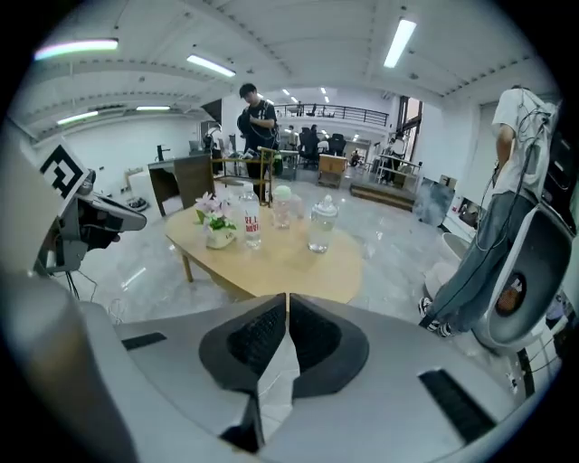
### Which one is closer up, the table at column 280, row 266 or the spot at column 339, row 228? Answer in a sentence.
Between the table at column 280, row 266 and the spot at column 339, row 228, the lens is nearest to the table at column 280, row 266.

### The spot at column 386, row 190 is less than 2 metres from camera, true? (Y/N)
N.

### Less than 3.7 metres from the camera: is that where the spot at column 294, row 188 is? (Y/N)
Y.

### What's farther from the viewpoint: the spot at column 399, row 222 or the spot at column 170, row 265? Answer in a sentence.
Between the spot at column 399, row 222 and the spot at column 170, row 265, the greater distance from the camera belongs to the spot at column 399, row 222.

